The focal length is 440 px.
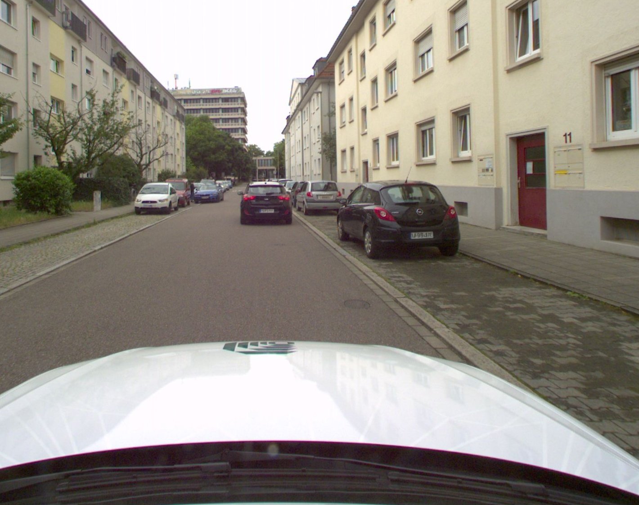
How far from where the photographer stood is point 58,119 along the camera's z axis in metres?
25.9

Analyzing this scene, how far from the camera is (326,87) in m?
37.9

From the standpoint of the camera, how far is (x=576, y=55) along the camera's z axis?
8496 millimetres

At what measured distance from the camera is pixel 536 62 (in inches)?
386

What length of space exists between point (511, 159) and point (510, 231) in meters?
1.72

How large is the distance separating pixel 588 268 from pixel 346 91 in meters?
23.4

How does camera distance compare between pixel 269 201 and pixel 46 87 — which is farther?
pixel 46 87

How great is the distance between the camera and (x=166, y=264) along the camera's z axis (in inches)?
310

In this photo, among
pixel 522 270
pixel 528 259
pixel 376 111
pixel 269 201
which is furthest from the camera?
pixel 376 111

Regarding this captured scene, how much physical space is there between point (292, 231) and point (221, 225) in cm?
291

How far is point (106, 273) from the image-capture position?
726 centimetres

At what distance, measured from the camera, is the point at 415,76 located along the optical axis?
16.1 metres

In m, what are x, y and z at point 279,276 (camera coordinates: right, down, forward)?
(-0.70, 0.37, 7.20)

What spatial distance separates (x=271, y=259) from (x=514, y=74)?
7.28 metres

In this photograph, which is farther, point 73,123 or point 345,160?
point 345,160

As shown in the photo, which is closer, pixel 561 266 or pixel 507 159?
pixel 561 266

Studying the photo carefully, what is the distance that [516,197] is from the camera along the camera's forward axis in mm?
11350

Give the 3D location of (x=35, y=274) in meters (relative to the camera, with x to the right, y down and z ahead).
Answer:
(-5.09, 0.43, 7.29)

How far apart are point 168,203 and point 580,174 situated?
53.8ft

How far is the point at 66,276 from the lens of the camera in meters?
7.21

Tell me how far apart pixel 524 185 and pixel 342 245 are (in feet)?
14.8

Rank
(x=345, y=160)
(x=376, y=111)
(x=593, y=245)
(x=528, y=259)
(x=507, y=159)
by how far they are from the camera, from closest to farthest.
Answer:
(x=528, y=259) → (x=593, y=245) → (x=507, y=159) → (x=376, y=111) → (x=345, y=160)

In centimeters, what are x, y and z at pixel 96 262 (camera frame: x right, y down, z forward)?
(-450, 24, 832)
